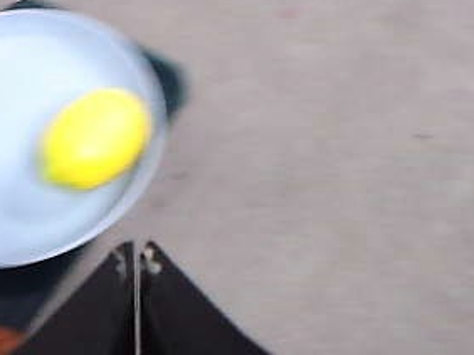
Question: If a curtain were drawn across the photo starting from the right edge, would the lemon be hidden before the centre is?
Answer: no

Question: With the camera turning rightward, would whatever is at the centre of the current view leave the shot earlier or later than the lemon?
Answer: later

